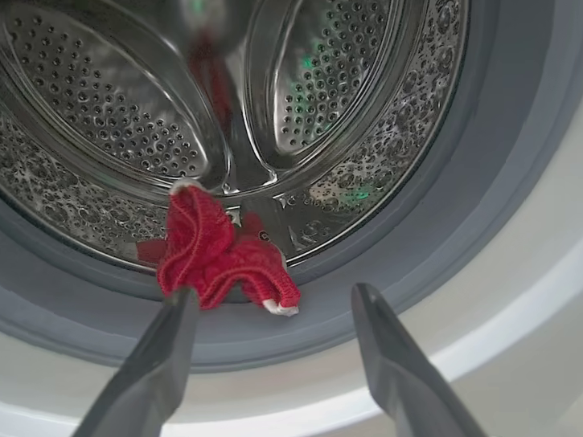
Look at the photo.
**Question:** From the camera, how far is the point at (484, 361)? Answer in a sentence.
**Answer:** The z-distance from the camera to the point at (484, 361) is 28.4 centimetres.

**Question:** Relative to the point at (527, 145), how far back does the point at (264, 429) sit? Answer in a sentence.
**Answer:** Seen from the camera, the point at (264, 429) lies further off than the point at (527, 145) by about 8.9 centimetres.

**Question:** Judge whether the point at (200, 430) lies more than 56 centimetres away from the camera. Answer yes or no.
**Answer:** no

**Question:** What's the distance from my viewpoint to the point at (507, 254)? Answer in a sentence.
**Answer:** The depth of the point at (507, 254) is 24.5 centimetres.

**Question:** What's the distance to the point at (219, 328) from the camera position? Answer in a sentence.
**Answer:** The point at (219, 328) appears at a camera distance of 24.2 centimetres.

**Question:** Depth estimate for the point at (23, 414), please. Answer in a sentence.
**Answer:** The distance from the camera to the point at (23, 414) is 23.3 centimetres.

